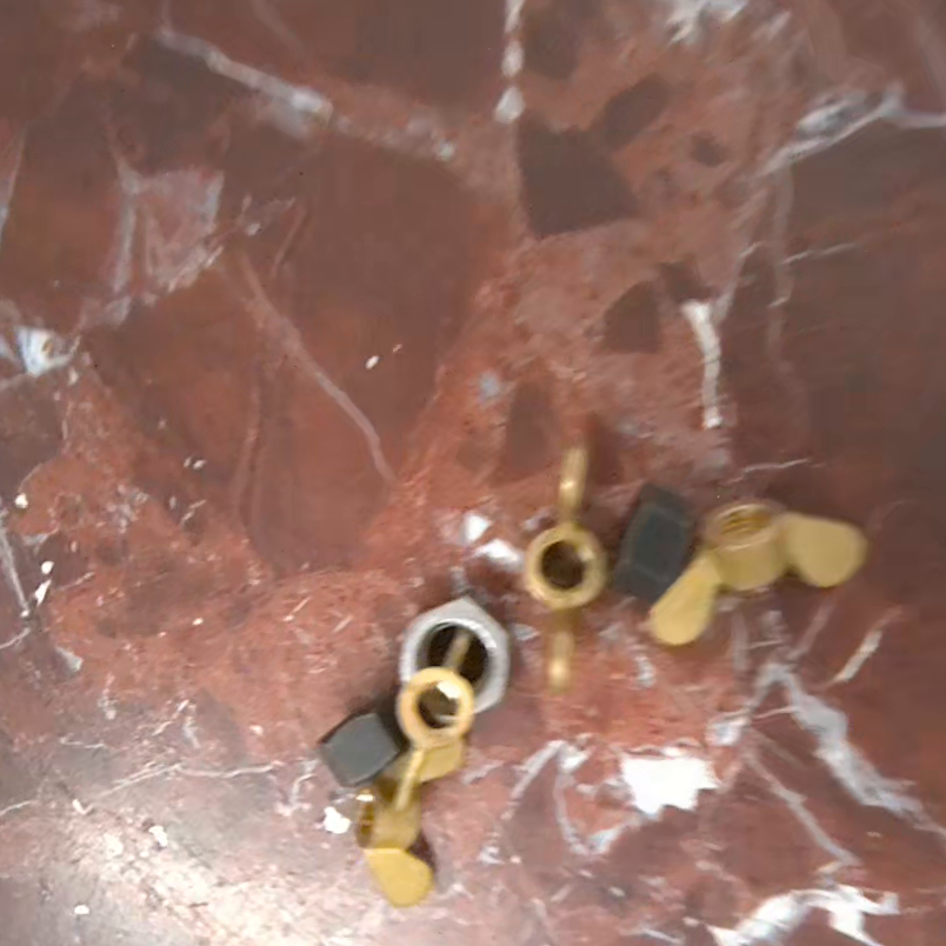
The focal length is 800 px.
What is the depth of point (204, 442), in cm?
18.4
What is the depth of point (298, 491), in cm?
18.5
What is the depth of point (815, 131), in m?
0.179
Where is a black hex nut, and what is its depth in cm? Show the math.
Pixel: (657, 539)
Opposite edges: (637, 598), (676, 495)
Size in pixels = sqrt((676 - 637)**2 + (598 - 495)**2) = 110 px
True size ~ 2.2 cm
Distance = focal length * true size / size in pixels = 800 * 2.2 / 110 = 16.0 cm
